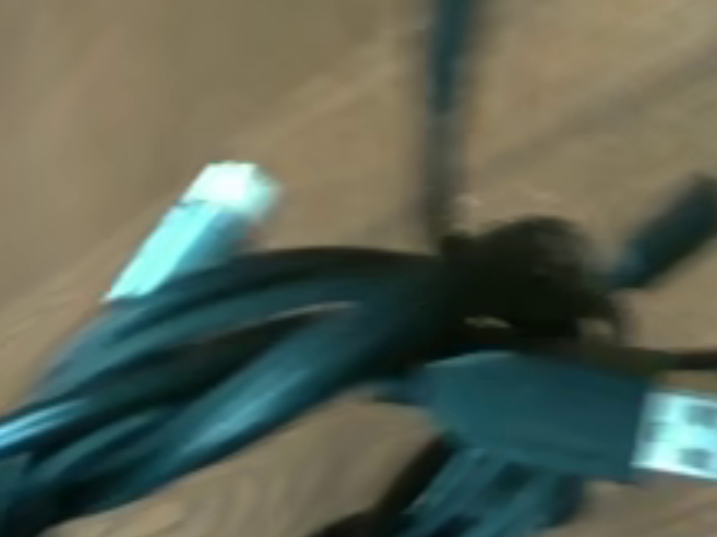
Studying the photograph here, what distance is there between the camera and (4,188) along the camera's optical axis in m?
0.774

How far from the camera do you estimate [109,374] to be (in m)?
0.141

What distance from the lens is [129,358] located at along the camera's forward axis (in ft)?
0.461

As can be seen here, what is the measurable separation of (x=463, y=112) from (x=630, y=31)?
0.080 m

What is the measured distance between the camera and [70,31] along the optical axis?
2.275 ft

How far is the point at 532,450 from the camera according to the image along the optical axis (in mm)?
127

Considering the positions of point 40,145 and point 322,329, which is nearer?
point 322,329

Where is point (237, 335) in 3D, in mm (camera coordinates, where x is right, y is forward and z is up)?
(-15, 137, -9)

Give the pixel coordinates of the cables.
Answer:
[365, 322]

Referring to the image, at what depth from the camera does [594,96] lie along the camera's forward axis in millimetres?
365

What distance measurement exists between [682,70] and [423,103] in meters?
0.122

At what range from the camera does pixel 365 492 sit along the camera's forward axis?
1.492 ft

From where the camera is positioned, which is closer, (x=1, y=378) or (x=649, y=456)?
(x=649, y=456)

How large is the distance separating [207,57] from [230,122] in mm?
43

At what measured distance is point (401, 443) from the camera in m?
0.439

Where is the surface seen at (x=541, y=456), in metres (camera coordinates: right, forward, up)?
(0.022, 0.127, -0.023)

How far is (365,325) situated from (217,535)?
44.1 cm
